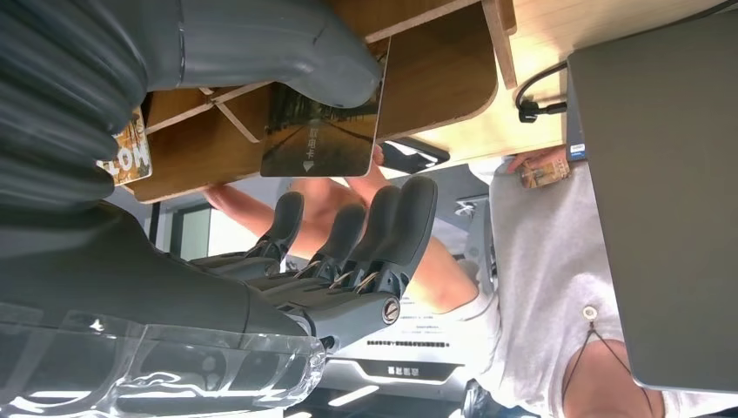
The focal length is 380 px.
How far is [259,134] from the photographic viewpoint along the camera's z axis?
15.5cm

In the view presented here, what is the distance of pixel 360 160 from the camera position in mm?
134

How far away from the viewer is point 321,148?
0.142 meters

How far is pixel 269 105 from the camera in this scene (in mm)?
159

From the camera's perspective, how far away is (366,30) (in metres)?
0.114

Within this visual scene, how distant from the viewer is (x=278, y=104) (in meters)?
0.157

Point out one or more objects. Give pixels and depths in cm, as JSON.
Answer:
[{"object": "dark room key card", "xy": [320, 133], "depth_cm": 14.3}]

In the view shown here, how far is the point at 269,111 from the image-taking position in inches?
6.25

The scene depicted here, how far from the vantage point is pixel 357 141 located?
0.136 m

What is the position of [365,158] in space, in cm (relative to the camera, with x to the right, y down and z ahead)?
(-0.1, -2.0, 13.4)
